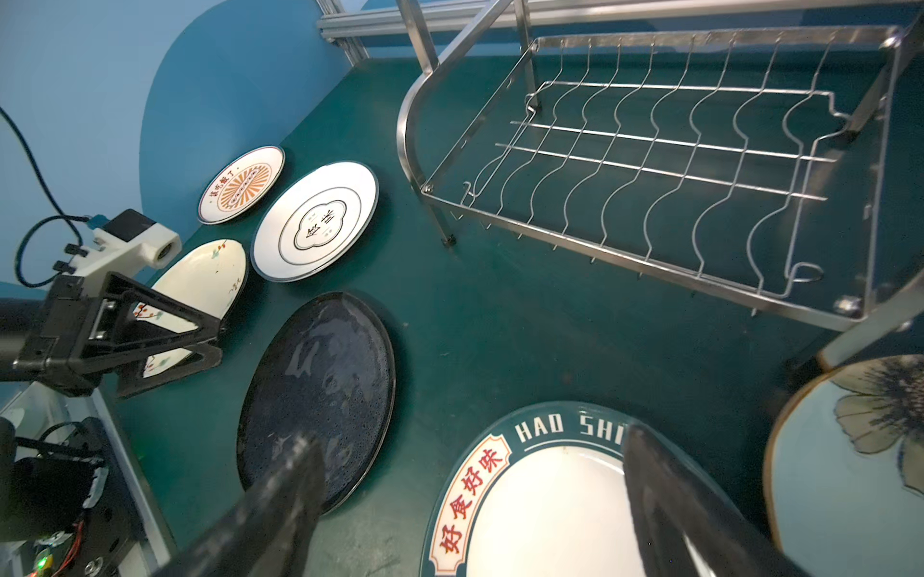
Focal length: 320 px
Q1. Is the black plate seen at x=322, y=385 inside 50 centimetres of the manipulator's finger tips? (Y/N)
A1. Y

Q2. please estimate depth for the flowered blue plate seen at x=845, y=449
Use cm. Roughly is fine. Say it as you would aloud.
A2. nineteen centimetres

Q3. How far do I need to slide sideways to line up with the flowered blue plate seen at x=845, y=449? Use cm. Roughly is fine. Say it as you would aloud.
A3. twenty-three centimetres right

